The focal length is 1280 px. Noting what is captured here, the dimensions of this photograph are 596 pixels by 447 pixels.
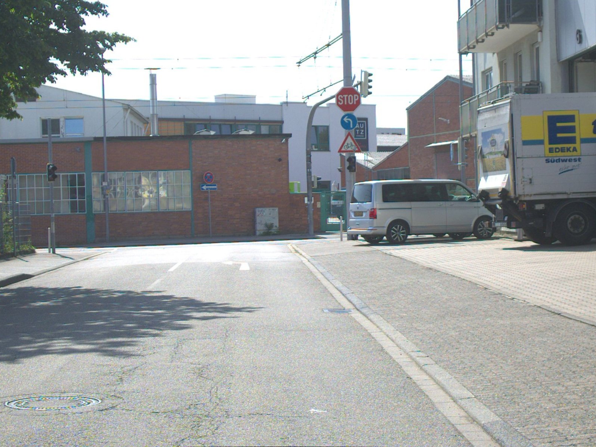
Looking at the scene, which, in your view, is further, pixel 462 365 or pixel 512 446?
pixel 462 365

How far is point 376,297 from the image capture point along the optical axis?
19447 millimetres

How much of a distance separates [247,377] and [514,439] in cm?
360

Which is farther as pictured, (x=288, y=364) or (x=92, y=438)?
(x=288, y=364)

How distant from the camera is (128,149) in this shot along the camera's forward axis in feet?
205

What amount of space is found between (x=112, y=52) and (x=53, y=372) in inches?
517

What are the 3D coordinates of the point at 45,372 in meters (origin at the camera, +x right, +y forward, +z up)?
(-2.26, 11.37, -1.32)

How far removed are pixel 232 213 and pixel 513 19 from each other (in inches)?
1205

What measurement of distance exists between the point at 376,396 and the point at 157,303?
32.0ft

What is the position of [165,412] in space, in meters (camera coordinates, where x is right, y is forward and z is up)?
(-0.94, 9.08, -1.34)

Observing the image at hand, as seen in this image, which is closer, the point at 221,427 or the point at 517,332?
the point at 221,427

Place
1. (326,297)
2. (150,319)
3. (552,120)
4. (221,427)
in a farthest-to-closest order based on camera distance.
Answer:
1. (552,120)
2. (326,297)
3. (150,319)
4. (221,427)

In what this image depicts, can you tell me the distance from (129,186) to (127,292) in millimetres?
40978

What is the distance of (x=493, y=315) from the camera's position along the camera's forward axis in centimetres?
1564

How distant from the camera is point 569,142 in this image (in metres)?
30.2

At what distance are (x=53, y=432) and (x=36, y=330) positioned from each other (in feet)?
24.5

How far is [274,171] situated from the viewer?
64357 millimetres

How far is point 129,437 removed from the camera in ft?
27.0

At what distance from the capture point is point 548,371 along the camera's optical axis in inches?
414

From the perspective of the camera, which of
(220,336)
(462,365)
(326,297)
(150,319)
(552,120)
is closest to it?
(462,365)

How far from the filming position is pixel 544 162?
30.1 meters

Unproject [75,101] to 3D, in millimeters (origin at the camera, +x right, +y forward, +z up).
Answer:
(-13660, 78007, 7423)

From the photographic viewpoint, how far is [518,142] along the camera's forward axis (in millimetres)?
30289
